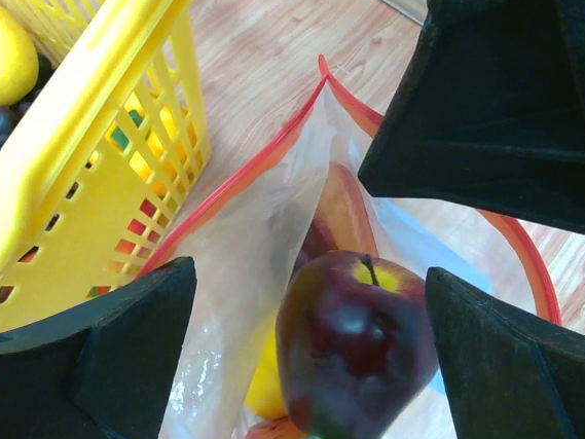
point x=288, y=354 distance from point x=395, y=168 (inches):
4
camera proximity point x=395, y=168 vs point x=448, y=62:
point x=448, y=62
point x=24, y=204 depth (inches):
5
